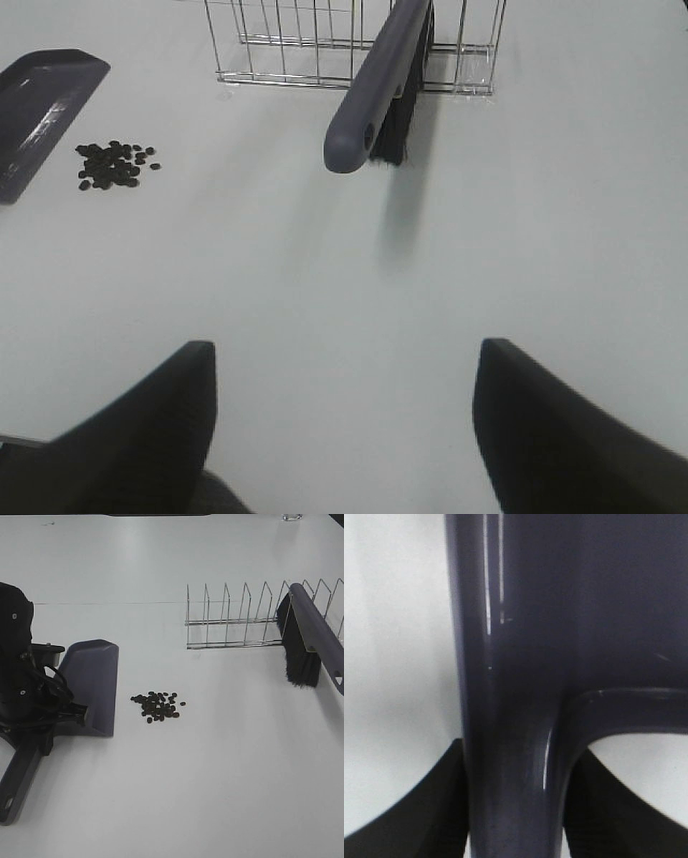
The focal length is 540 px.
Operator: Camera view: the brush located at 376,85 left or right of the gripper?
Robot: right
